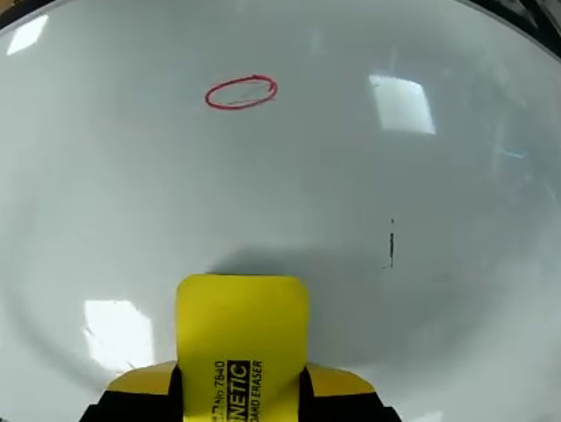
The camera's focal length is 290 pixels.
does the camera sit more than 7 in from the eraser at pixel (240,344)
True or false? false
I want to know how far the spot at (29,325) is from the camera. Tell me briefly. The camera is separated from the spot at (29,325) by 10.8 cm.
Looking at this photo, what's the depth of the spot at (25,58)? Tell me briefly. Relative to the camera, the spot at (25,58) sits at a depth of 14.0 cm.
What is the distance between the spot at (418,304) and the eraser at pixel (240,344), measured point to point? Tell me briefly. The distance separating the spot at (418,304) and the eraser at pixel (240,344) is roughly 9.7 cm.
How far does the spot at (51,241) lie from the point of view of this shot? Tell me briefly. The estimated depth of the spot at (51,241) from the camera is 11.9 cm.
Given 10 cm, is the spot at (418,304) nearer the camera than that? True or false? false
